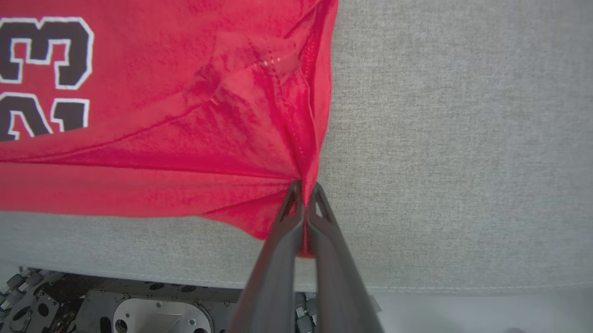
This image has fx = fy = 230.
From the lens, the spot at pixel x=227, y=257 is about 15.0 centimetres away.
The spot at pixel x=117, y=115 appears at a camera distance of 13.3 centimetres.
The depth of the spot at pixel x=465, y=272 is 14.3 centimetres.
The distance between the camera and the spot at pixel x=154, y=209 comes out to 14.4 centimetres.
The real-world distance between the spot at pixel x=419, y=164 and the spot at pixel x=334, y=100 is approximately 6.3 centimetres.
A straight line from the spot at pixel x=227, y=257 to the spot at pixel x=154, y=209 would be 5.7 centimetres long.
